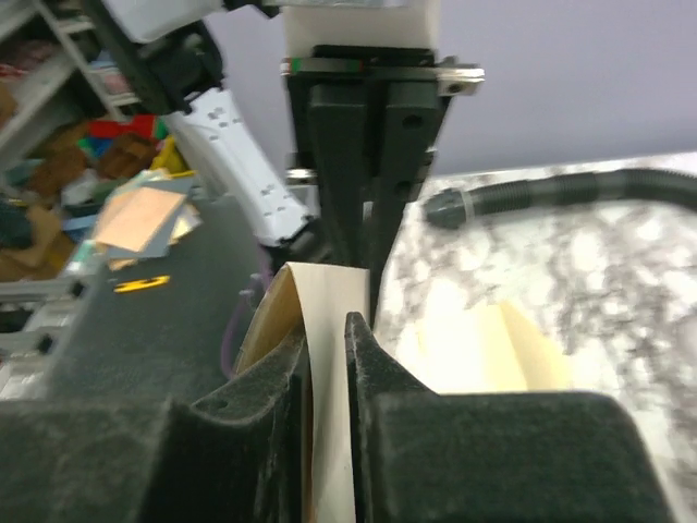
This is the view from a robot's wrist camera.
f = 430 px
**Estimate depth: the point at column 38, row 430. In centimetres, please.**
3.3

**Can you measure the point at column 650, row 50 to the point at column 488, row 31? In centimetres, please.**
24.4

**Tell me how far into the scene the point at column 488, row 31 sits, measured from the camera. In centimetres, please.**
62.6

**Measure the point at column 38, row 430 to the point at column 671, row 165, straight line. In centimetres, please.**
86.8

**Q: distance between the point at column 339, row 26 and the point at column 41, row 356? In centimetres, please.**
80.5

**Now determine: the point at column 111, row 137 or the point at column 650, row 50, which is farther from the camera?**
point at column 111, row 137

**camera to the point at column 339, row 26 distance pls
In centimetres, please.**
15.9

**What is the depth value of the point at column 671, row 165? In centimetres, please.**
68.6

